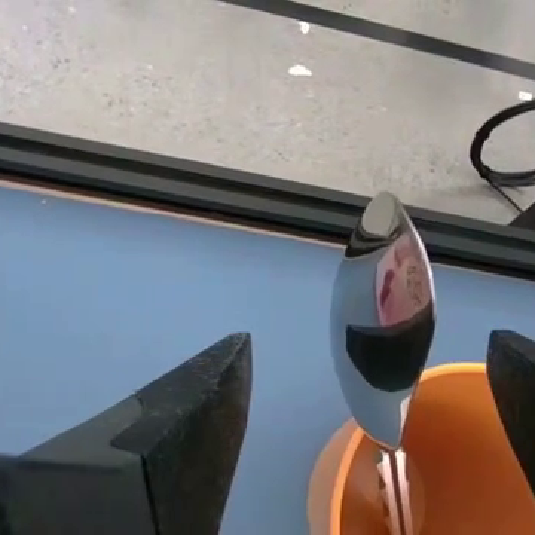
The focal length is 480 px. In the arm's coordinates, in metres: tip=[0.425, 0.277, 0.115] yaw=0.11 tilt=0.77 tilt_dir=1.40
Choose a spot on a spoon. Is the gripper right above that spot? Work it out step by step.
Spoon: pixel (381, 321)
Where the gripper would land: (366, 354)
Error right in the image ≈ -0.008 m, after correcting for the viewing angle (in raw pixels, the point is right of the landing spot)
Error up in the image ≈ -0.001 m
Image right, in the arm's axes = (cos(yaw), sin(yaw)) = (cos(0.11), sin(0.11)) = (0.994, 0.110)
Image up, in the arm's axes = (-sin(yaw), cos(yaw)) = (-0.110, 0.994)
Move = error right * image right + error up * image up = -0.008 * (0.994, 0.110) + (-0.001) * (-0.110, 0.994) = (-0.008, -0.002) m
New position = tip + move = (0.425, 0.277) + (-0.008, -0.002) = (0.417, 0.275) m
Length of the move = sqrt((-0.008)^2 + (-0.002)^2) = 0.008 m
Lined up (within 0.02 m)? 0.008 < 0.02, so yes
